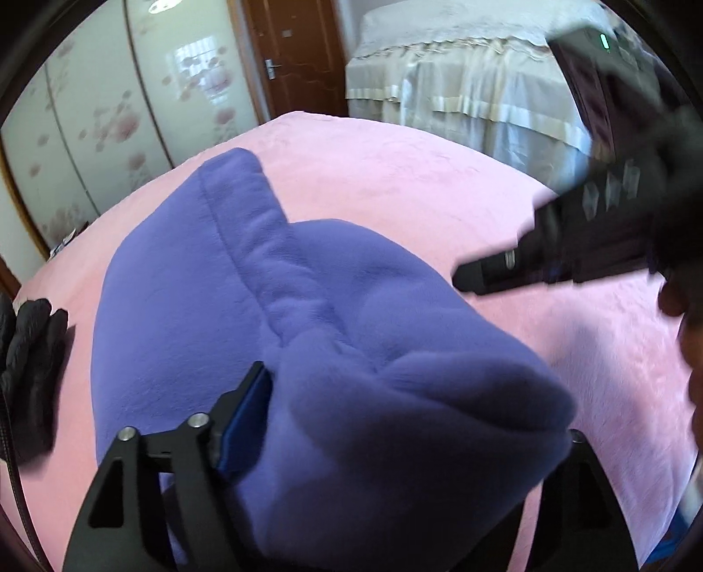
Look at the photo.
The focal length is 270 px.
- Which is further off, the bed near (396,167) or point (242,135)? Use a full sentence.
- Comparing how far the bed near (396,167) and point (242,135) are from the camera, the farther is point (242,135).
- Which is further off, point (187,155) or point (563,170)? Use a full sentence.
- Comparing how far point (187,155) and point (563,170) are from the camera, the farther is point (187,155).
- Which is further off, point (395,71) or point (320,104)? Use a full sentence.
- Comparing how far point (395,71) and point (320,104) are from the camera, the farther is point (320,104).
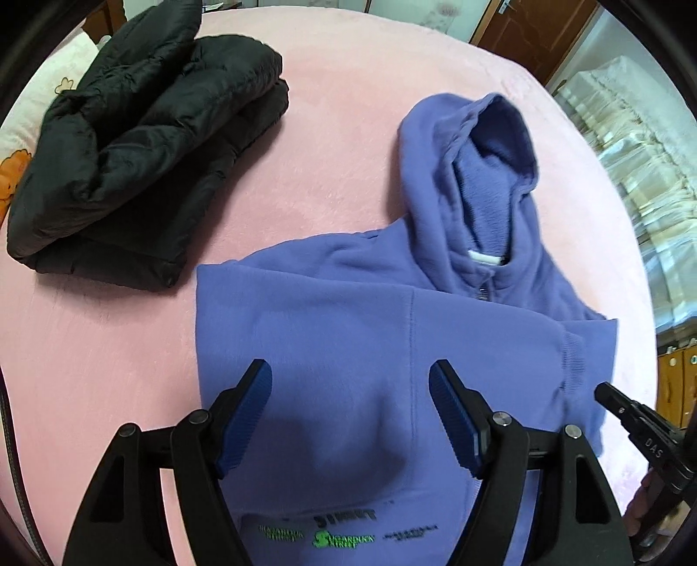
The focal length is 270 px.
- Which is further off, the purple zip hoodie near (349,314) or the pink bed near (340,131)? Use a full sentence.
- Comparing how far the purple zip hoodie near (349,314) and the pink bed near (340,131) are from the camera, the farther is the pink bed.
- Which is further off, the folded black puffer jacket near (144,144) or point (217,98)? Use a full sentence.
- Comparing how far the folded black puffer jacket near (144,144) and point (217,98) are from the camera, the farther is point (217,98).
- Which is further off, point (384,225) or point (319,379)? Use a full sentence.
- Comparing how far point (384,225) and point (319,379) are from the camera, the farther is point (384,225).
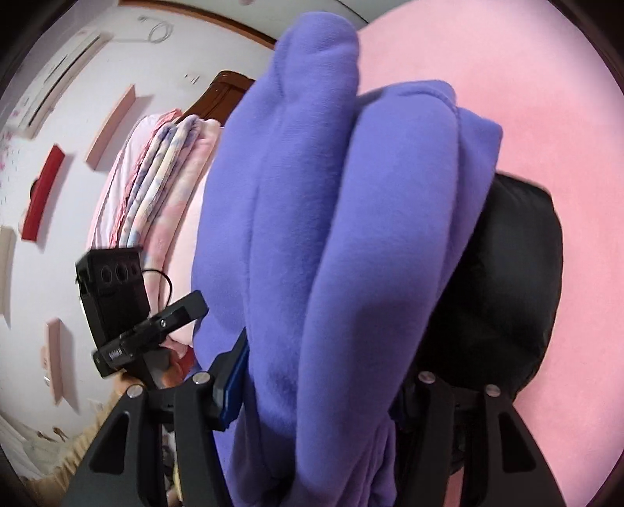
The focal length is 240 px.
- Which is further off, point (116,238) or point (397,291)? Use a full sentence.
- Comparing how far point (116,238) and point (397,291) are from the camera, the farther is point (116,238).
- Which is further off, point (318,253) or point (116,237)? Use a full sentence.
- Comparing how far point (318,253) and point (116,237) are from the camera, the farther is point (116,237).
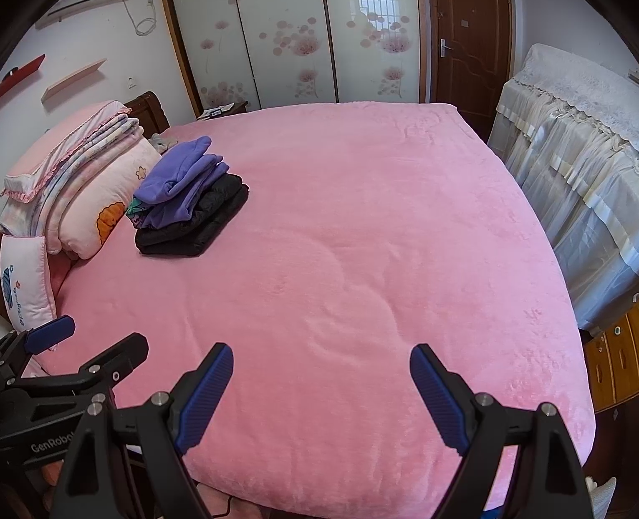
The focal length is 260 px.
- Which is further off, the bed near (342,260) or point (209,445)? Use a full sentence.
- Comparing how far the bed near (342,260) and point (209,445) are from the camera, the farther is the bed near (342,260).
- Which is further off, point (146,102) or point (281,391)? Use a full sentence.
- Comparing how far point (146,102) and point (281,391) are from the camera, the farther is point (146,102).
